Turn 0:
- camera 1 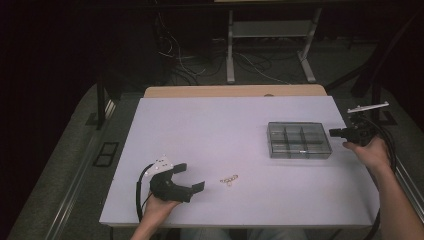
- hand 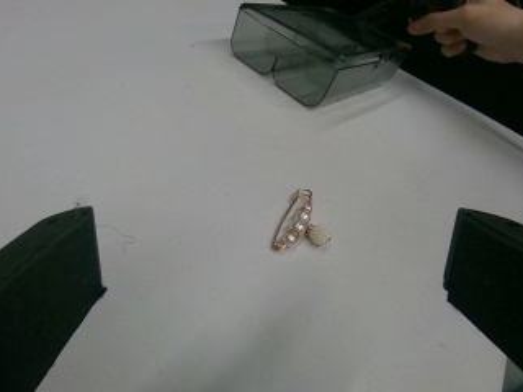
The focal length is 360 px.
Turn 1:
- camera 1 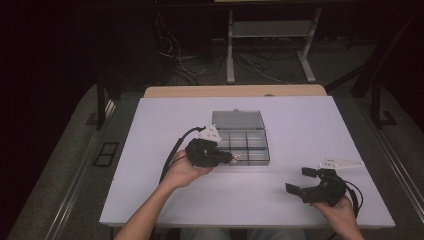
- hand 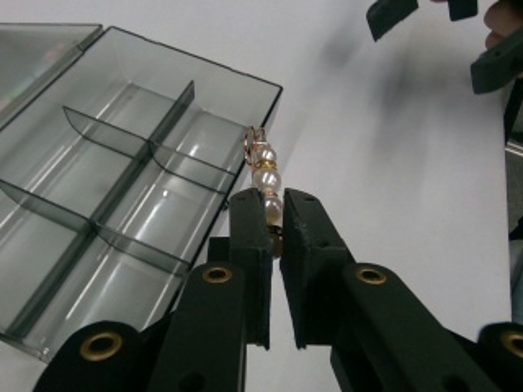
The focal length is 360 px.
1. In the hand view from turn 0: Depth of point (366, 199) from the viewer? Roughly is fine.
10 inches.
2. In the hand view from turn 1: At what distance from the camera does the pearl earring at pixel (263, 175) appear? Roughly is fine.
4 inches.
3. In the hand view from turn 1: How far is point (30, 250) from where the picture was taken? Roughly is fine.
7 inches.
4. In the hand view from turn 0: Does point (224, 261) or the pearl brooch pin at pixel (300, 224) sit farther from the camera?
The pearl brooch pin at pixel (300, 224).
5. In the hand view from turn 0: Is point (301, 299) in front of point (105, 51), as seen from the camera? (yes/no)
Yes.
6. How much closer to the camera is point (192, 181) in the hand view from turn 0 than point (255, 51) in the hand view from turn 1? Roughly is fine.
4 inches.
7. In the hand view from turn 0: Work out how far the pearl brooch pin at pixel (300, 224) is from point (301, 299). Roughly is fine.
2 inches.
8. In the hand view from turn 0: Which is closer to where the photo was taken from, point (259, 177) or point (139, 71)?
Point (259, 177).
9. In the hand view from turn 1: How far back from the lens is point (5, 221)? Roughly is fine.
7 inches.
